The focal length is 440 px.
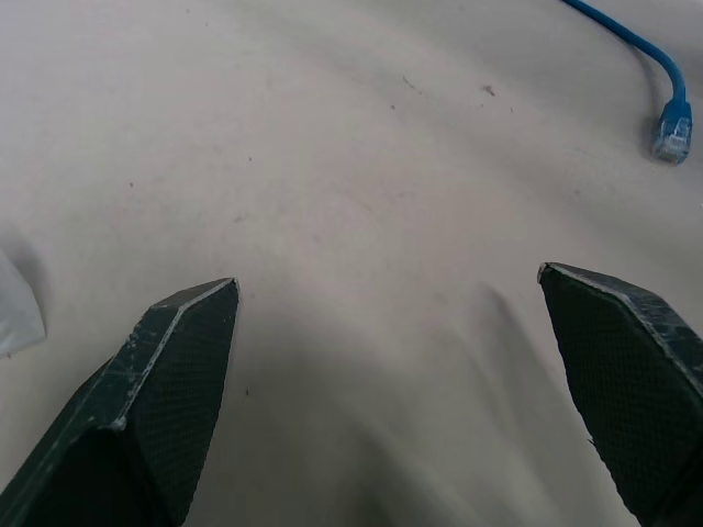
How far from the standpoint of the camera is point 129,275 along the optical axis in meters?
0.110

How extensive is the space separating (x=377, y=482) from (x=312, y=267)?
56 mm

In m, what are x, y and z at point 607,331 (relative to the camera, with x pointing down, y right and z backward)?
(0.012, 0.045, -0.075)

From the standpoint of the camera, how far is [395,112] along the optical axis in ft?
0.534

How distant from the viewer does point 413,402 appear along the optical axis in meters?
0.102

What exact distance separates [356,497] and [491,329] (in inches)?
2.11

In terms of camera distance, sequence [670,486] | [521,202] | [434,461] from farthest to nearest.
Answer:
[521,202]
[434,461]
[670,486]

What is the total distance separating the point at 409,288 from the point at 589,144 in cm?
10.6

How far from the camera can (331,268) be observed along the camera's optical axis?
12.0 cm

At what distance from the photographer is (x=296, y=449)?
0.093 meters

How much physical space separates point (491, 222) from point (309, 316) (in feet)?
0.216

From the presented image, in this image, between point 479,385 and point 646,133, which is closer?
point 479,385

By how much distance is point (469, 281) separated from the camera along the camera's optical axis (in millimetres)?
122

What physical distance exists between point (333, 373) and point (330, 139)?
0.084m

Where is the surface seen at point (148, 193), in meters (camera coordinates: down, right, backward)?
(-0.021, -0.059, -0.126)

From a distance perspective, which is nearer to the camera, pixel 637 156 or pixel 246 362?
pixel 246 362

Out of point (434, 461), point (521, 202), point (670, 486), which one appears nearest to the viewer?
point (670, 486)

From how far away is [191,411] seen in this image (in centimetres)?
7.2

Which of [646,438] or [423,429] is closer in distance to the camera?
[646,438]

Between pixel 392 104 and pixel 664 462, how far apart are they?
14.1 centimetres

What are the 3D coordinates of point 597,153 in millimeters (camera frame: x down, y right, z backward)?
(-43, 94, -165)

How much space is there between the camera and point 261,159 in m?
0.140

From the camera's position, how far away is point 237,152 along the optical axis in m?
0.141
